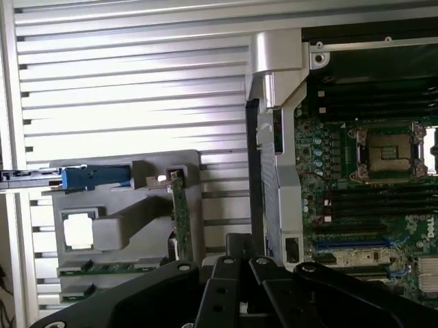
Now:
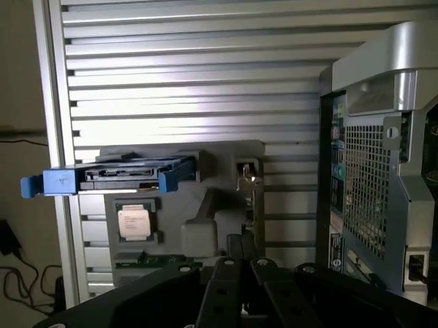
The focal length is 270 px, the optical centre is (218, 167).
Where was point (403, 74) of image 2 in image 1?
[266, 76]
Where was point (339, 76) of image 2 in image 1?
[247, 85]
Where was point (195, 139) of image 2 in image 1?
[138, 151]
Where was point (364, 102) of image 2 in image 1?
hidden
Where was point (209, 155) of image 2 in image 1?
[149, 165]
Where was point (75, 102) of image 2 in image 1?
[29, 120]
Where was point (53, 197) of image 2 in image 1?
hidden
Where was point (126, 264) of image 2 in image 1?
[70, 272]
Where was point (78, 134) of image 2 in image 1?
[31, 150]
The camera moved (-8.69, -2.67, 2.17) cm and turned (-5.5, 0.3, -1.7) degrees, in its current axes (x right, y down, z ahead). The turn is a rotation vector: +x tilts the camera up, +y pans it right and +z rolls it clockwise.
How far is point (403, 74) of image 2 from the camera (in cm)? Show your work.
In image 1: (266, 76)
Lens distortion: small
Without the rotation = (266, 76) rotated by (5.5, -0.3, 1.7) degrees = (270, 48)
Disparity in x = 270 - 403 = -133 px
Pixels from centre = 270 - 218 = 52 px
Depth = (focal length * move right - pixels from centre * move ahead) / disparity = (270 * (-8.69) - 52 * 2.17) / (-133) = (-2346.3 - 112.84) / (-133) = -2459.14 / (-133) = 18.5 cm
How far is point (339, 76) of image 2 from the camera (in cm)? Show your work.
In image 1: (247, 85)
Lens distortion: small
Without the rotation = (247, 85) rotated by (5.5, -0.3, 1.7) degrees = (249, 57)
Disparity in x = 249 - 339 = -90 px
Pixels from centre = 249 - 218 = 31 px
Depth = (focal length * move right - pixels from centre * move ahead) / disparity = (270 * (-8.69) - 31 * 2.17) / (-90) = (-2346.3 - 67.27) / (-90) = -2413.57 / (-90) = 26.8 cm
